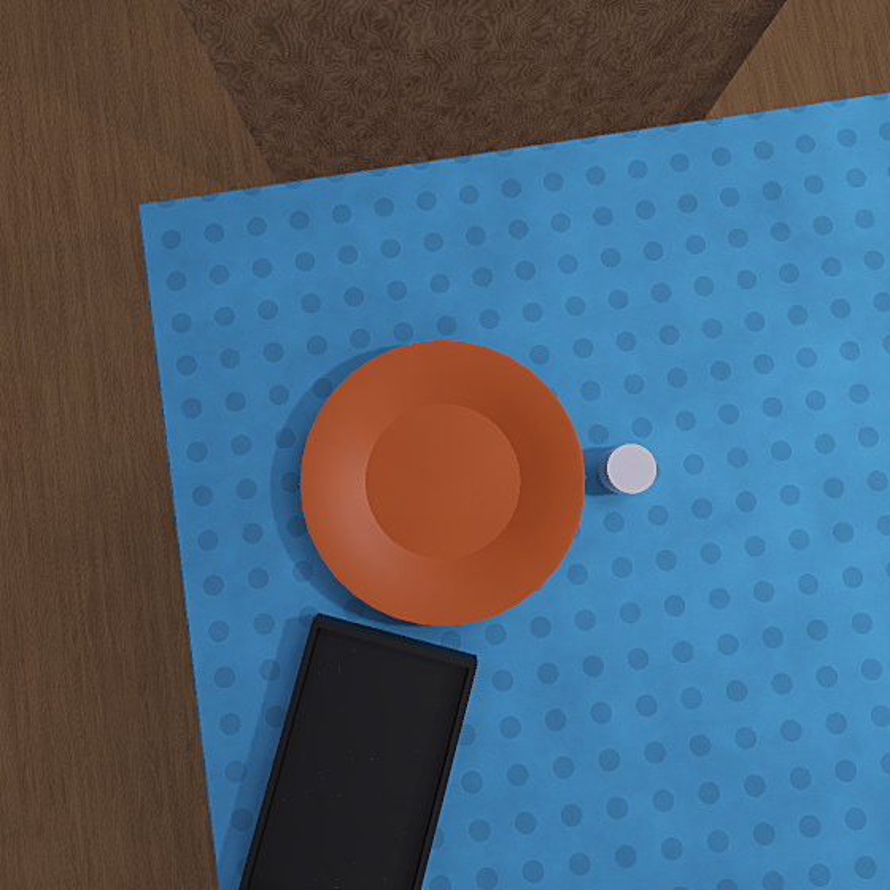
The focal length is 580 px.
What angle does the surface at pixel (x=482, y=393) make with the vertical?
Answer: 66 degrees
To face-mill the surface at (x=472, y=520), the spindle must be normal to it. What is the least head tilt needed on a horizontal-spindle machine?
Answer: 90 degrees
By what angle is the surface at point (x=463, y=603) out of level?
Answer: 22 degrees
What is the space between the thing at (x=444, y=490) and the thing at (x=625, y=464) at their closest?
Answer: 1.3 centimetres
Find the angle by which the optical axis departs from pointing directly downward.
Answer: 5 degrees
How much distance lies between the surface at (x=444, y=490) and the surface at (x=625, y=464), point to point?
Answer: 11.4 centimetres
